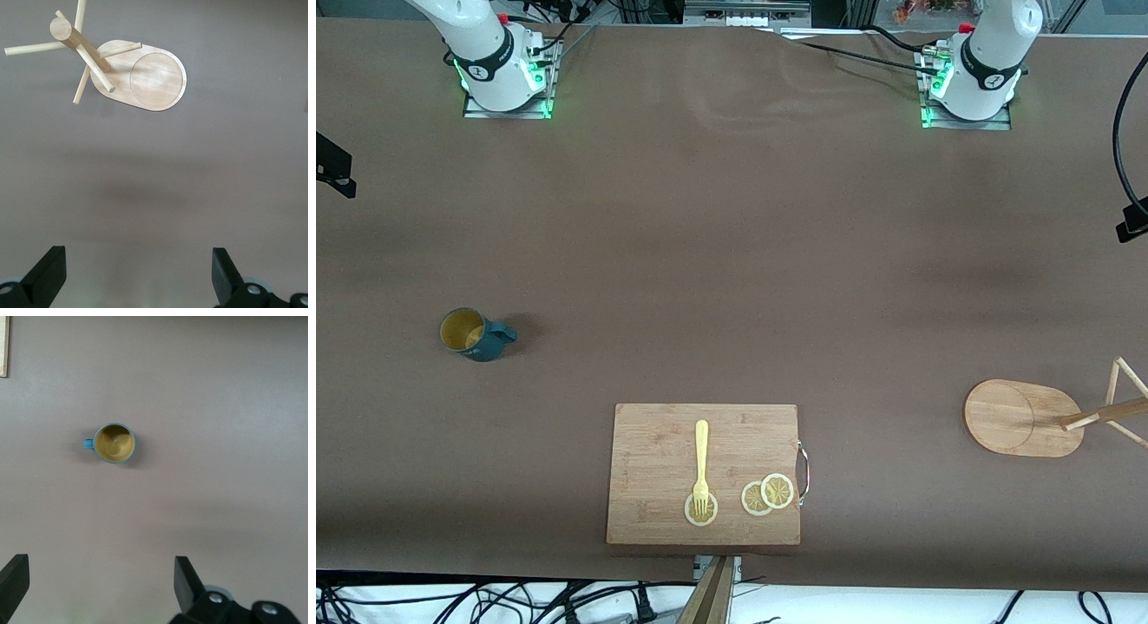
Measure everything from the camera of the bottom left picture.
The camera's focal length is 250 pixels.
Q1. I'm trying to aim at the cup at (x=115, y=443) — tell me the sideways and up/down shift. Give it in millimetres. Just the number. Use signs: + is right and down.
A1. 3, -75

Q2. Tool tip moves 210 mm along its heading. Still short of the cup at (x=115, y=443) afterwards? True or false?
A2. True

